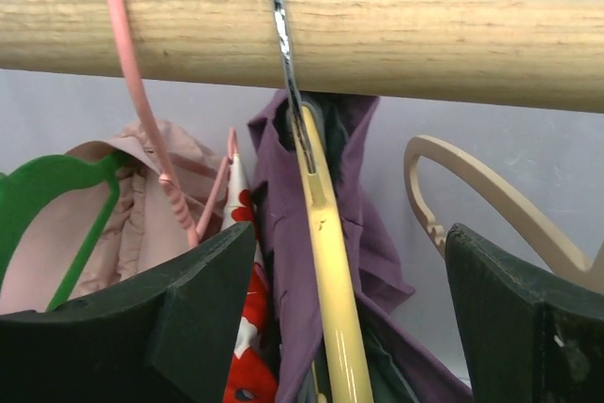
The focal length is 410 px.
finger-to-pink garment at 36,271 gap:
19 cm
